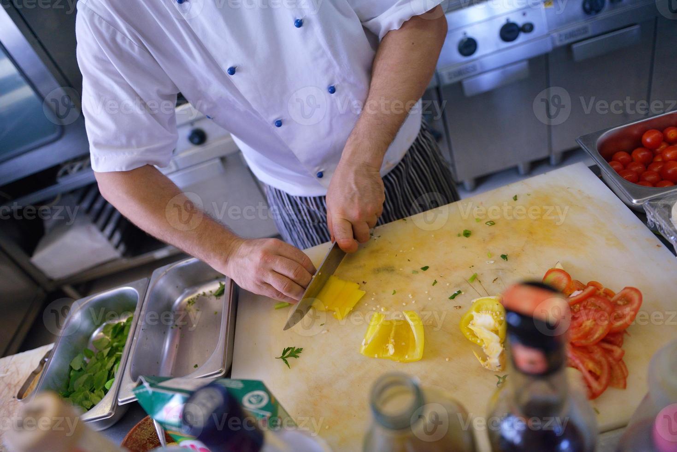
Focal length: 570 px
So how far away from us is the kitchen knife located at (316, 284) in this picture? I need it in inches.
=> In camera coordinates, the kitchen knife located at (316, 284) has a depth of 33.5 inches.
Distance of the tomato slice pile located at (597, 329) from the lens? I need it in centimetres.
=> The tomato slice pile located at (597, 329) is at a depth of 66.5 centimetres.
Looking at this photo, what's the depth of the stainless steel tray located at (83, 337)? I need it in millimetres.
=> From where the picture was taken, the stainless steel tray located at (83, 337) is about 1020 millimetres away.
